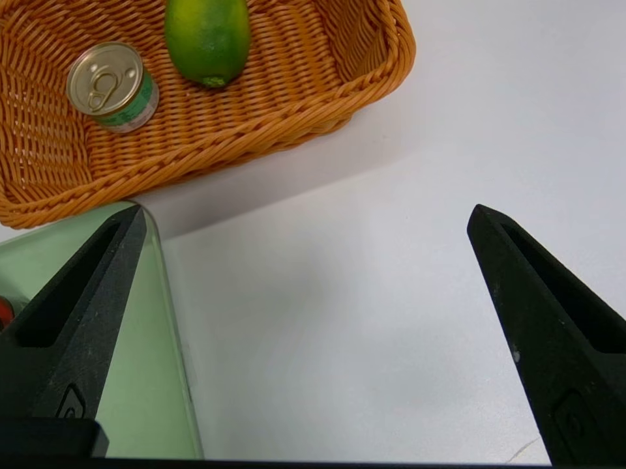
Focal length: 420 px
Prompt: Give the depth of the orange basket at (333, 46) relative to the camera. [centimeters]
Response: around 33.6 cm

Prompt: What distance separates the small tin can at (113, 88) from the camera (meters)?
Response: around 0.330 m

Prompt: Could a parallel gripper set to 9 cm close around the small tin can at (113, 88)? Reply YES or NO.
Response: YES

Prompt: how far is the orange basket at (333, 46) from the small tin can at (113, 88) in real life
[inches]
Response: around 7.0 in

